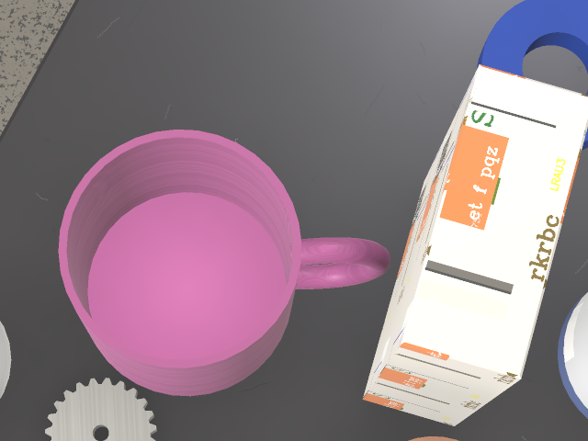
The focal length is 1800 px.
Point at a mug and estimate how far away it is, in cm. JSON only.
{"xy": [193, 260], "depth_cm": 75.9}
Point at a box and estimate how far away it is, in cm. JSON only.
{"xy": [480, 249], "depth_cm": 58.4}
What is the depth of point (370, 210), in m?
0.770
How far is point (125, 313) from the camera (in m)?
0.754
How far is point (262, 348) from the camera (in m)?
0.697
